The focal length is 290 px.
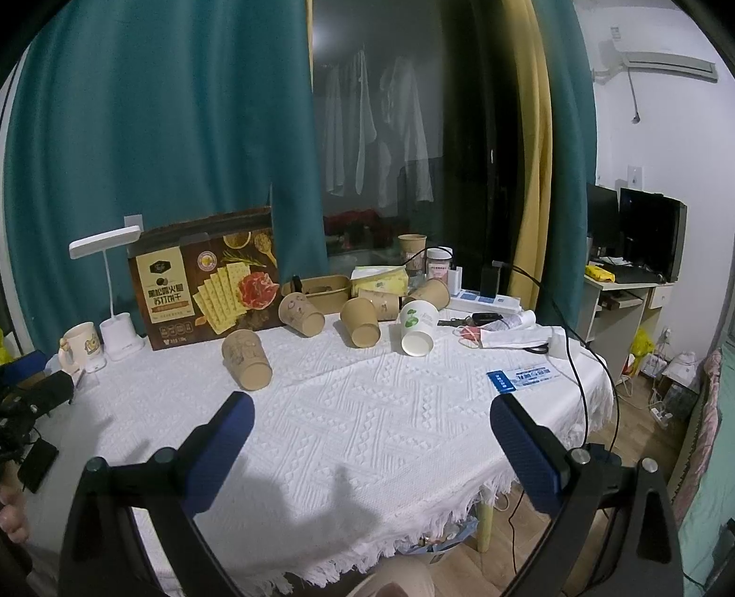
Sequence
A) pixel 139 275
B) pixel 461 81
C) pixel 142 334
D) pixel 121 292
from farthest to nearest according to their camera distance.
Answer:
1. pixel 461 81
2. pixel 142 334
3. pixel 121 292
4. pixel 139 275

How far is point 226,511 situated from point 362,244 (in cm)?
105.6

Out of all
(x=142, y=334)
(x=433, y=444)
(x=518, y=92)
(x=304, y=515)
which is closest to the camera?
(x=304, y=515)

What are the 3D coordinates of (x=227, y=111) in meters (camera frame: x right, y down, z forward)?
(-0.334, -0.449, 0.525)

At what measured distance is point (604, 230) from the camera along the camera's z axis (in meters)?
1.149

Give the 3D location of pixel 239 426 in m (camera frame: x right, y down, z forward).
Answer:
(-0.048, 0.047, 0.093)

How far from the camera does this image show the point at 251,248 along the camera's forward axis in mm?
545

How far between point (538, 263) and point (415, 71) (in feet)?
3.560

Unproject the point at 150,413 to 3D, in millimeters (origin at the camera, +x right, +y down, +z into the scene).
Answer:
(-343, 176, 334)

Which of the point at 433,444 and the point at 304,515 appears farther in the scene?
the point at 433,444

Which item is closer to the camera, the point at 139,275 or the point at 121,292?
the point at 139,275

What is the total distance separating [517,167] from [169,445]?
129.0cm

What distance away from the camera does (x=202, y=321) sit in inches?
21.48

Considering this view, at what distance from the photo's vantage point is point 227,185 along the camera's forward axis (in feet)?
1.992

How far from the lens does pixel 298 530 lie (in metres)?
0.202

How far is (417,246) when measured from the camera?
727 millimetres

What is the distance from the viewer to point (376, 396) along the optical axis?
0.393 metres

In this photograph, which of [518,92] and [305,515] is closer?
[305,515]

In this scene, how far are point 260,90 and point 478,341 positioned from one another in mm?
712

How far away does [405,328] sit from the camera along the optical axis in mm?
475

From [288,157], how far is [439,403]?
574 millimetres

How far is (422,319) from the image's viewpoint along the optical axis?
0.481 m

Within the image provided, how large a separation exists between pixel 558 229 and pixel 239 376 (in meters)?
1.075
